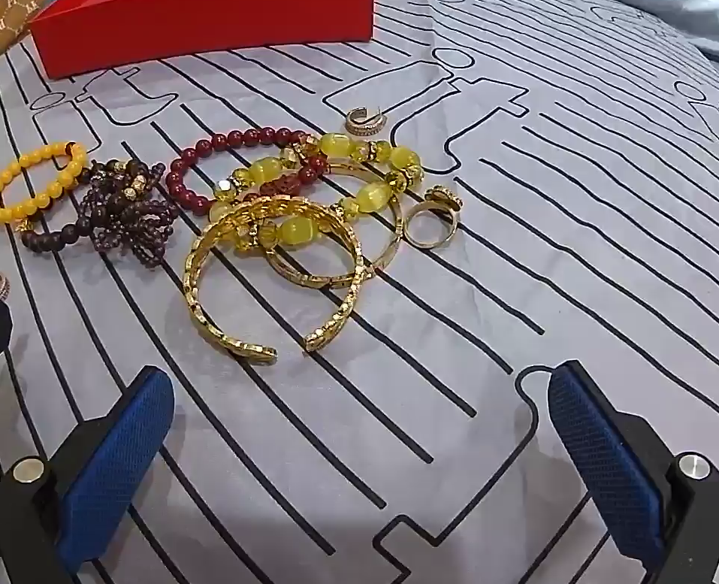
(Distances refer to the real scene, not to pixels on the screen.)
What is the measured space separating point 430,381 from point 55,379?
12.4 centimetres

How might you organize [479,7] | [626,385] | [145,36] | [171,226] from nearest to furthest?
1. [626,385]
2. [171,226]
3. [145,36]
4. [479,7]

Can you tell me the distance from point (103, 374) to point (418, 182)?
139 millimetres

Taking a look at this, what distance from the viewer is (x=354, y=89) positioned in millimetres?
227

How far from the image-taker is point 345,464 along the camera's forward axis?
122 millimetres

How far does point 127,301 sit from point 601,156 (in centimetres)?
21.6

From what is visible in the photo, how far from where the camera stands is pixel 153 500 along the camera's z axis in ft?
0.371

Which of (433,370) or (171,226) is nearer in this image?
(433,370)

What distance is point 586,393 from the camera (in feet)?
0.323

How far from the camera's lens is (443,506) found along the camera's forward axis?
0.374 ft

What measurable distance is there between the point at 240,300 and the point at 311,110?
0.368 feet

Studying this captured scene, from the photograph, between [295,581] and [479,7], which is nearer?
[295,581]

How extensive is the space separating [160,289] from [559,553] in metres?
0.153

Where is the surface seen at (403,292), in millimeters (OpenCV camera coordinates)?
(14, 0, 155)

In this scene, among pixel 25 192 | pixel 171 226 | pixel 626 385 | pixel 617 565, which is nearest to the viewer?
pixel 617 565

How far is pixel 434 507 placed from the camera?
11.4cm

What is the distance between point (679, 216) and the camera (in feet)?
0.568

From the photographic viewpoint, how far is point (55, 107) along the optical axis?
9.16 inches

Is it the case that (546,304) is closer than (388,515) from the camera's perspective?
No

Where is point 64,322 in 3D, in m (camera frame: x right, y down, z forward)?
(-0.108, 0.014, 0.147)

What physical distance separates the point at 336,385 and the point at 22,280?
5.46 inches

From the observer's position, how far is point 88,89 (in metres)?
0.245

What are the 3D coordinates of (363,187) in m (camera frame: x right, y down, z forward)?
(0.001, -0.041, 0.178)
